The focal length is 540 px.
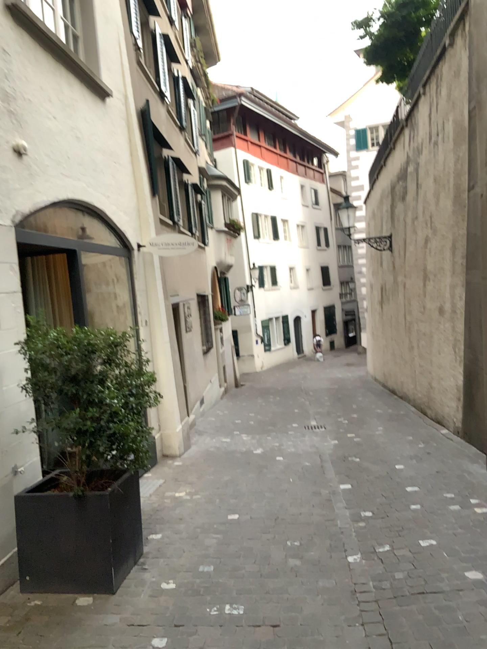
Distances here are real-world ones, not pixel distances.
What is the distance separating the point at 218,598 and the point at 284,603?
1.25 ft

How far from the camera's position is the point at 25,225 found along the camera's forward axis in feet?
13.2

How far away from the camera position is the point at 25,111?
4.09 metres

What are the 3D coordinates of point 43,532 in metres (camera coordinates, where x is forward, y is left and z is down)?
(3.31, 1.22, 1.28)

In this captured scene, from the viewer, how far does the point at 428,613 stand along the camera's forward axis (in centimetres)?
279

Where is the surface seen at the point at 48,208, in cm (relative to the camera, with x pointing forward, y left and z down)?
(438, 158, -92)

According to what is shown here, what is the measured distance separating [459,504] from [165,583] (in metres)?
2.40

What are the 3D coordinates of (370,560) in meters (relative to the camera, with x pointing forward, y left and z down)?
(3.48, -0.80, 1.52)

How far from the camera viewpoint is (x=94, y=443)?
3.30m

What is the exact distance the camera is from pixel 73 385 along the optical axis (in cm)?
336

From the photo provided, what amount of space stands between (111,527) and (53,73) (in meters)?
3.78

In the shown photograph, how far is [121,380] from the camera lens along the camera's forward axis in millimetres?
3543

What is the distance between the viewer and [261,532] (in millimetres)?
4062

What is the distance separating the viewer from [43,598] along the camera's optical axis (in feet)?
10.6

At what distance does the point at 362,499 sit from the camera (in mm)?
4645

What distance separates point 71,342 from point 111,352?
38cm
